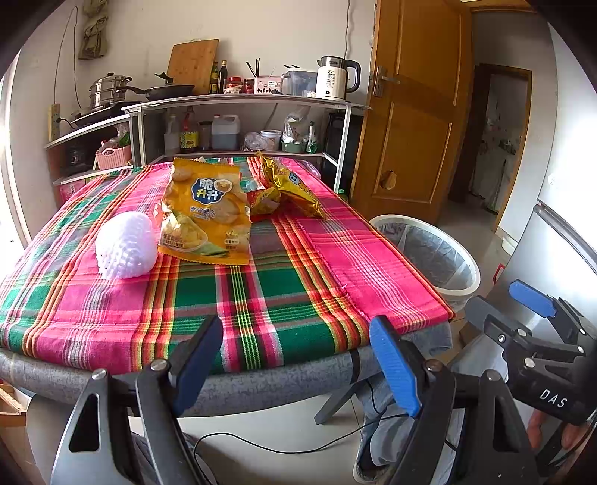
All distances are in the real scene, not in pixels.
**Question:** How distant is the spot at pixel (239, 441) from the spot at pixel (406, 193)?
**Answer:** 151.5 cm

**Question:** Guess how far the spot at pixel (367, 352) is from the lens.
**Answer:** 15.8 cm

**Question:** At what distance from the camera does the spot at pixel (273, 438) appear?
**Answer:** 45.5 cm

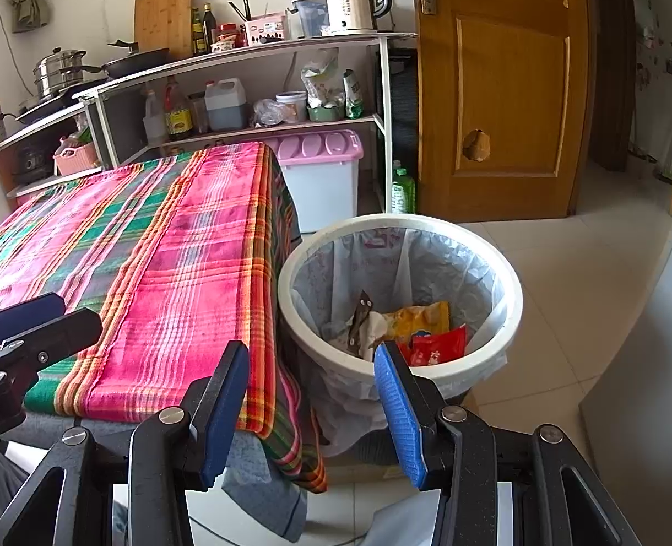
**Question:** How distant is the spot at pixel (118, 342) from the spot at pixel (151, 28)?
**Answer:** 151.7 cm

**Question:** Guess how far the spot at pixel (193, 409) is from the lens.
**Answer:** 8.0 cm

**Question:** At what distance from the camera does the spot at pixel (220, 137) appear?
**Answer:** 124.7 cm

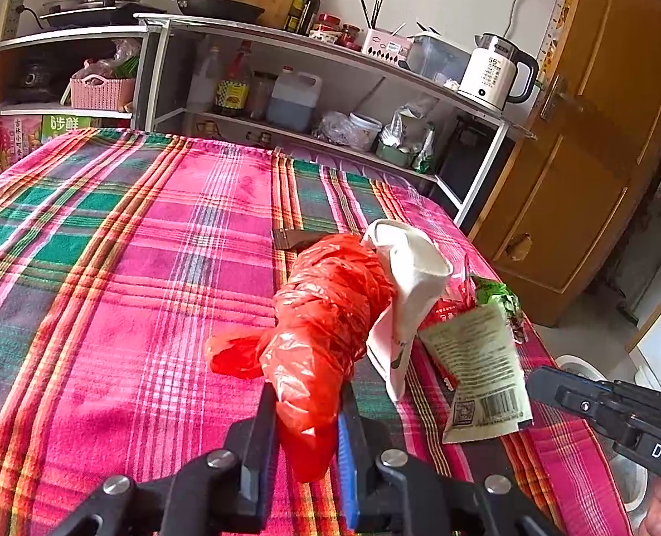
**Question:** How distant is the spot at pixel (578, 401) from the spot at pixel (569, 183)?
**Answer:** 126.8 cm

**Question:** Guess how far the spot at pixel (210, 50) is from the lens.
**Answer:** 96.6 cm

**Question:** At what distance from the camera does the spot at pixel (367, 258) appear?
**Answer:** 15.5 cm

